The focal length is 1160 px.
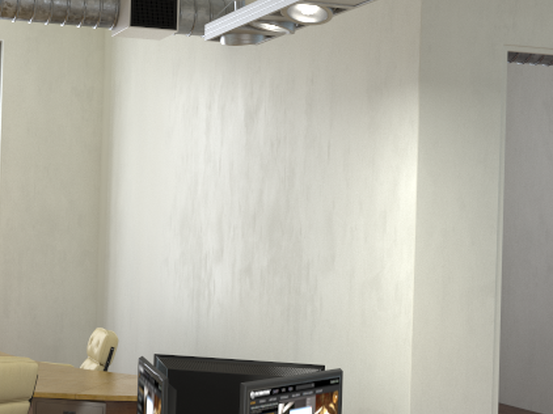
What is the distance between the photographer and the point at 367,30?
290 inches

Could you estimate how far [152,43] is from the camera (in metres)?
11.5

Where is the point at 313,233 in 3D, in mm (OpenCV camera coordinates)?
(240, 183, 7947)

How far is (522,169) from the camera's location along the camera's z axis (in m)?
13.8

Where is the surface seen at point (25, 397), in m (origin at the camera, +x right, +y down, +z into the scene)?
(-1.66, 1.27, 7.55)

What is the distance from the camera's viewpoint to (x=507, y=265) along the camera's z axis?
14014 millimetres

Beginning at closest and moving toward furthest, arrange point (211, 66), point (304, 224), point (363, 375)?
point (363, 375)
point (304, 224)
point (211, 66)

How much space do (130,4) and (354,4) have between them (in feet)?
12.7

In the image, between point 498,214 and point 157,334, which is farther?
point 157,334

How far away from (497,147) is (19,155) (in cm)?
707

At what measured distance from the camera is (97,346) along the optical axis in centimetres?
977

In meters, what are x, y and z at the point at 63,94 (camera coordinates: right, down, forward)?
(-2.40, -1.26, 12.93)

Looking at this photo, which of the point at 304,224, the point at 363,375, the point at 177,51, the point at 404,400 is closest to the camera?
the point at 404,400

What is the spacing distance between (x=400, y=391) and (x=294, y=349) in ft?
4.79

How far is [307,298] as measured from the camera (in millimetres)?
8004

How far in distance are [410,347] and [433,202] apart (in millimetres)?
839

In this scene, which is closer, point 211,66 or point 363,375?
point 363,375

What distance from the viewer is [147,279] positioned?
37.1ft

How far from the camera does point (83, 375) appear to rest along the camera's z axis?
888 centimetres

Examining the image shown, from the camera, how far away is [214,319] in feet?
31.5

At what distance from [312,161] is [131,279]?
4.29 metres

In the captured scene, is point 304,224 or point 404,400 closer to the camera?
point 404,400

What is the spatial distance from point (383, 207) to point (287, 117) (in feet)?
5.18
